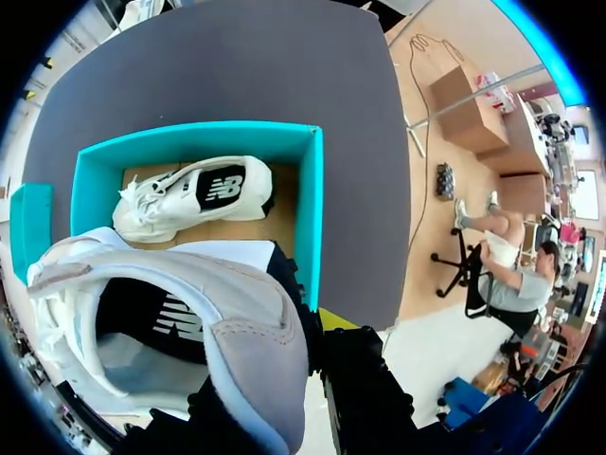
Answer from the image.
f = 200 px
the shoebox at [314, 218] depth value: 20 centimetres
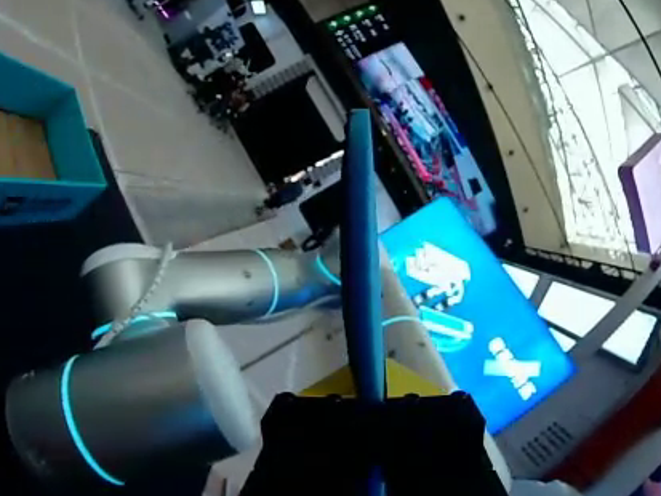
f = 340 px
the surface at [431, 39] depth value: 593 centimetres
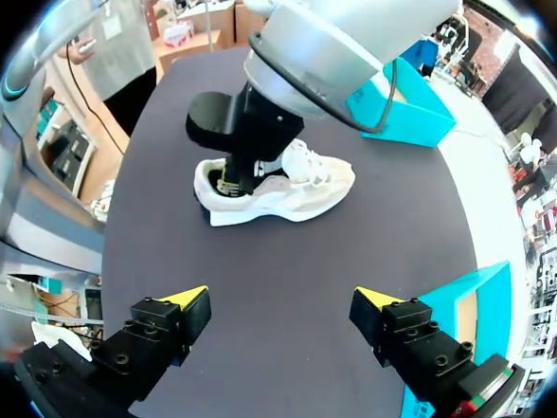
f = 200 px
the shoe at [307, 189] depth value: 32 centimetres
